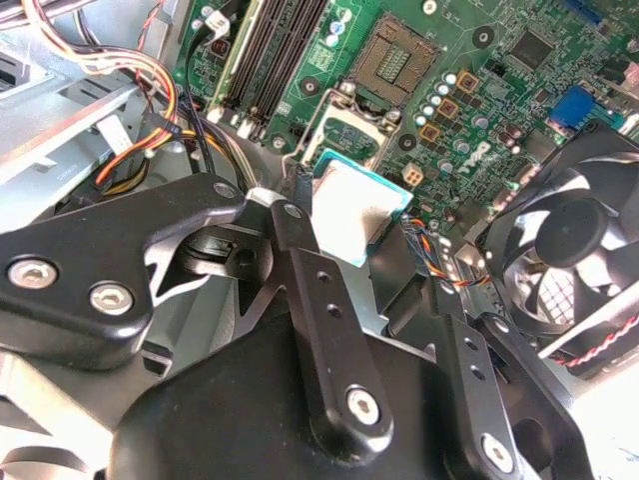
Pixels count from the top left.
Calculate the distance from point [566, 39] to point [210, 40].
a: 35.7 centimeters
b: 61.4 centimeters
c: 20.8 centimeters
d: 12.1 centimeters
c
Calculate the distance from point [292, 40] to point [79, 310].
a: 21.3 centimeters
b: 11.0 centimeters
a
Calculate the distance from point [592, 297] to point [118, 363].
a: 18.3 centimeters
b: 101.5 centimeters
c: 32.3 centimeters
d: 57.3 centimeters
a
